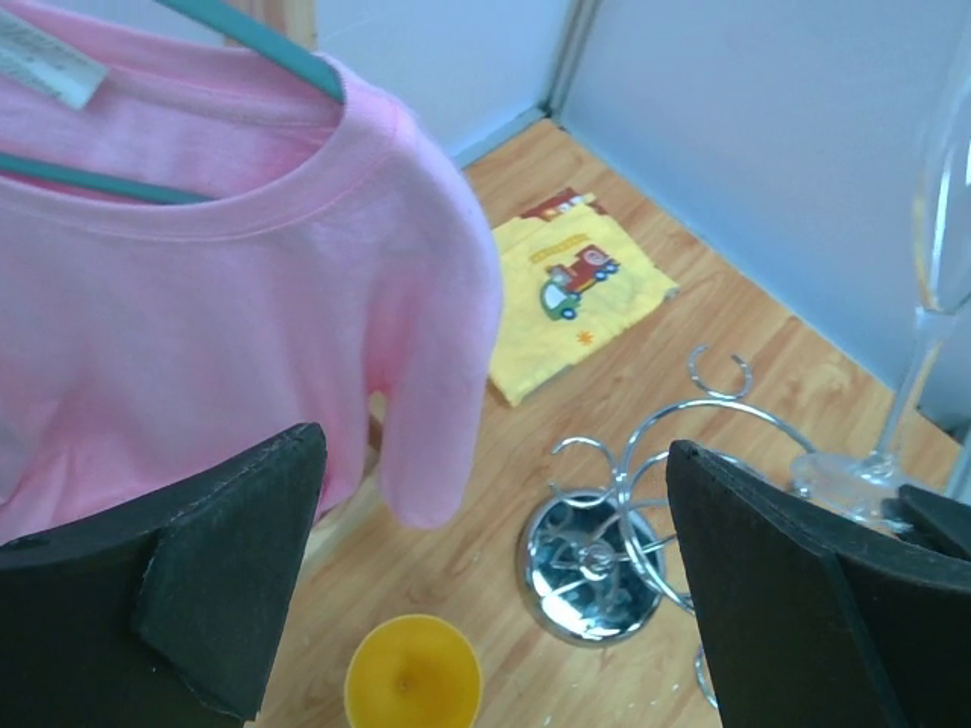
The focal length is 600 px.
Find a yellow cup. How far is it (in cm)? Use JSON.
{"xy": [413, 674], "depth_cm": 43.9}
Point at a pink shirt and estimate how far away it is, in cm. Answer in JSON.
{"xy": [173, 334], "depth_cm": 29.7}
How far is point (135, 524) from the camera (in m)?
0.083
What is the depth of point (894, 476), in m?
0.257
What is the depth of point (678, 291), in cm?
76.5
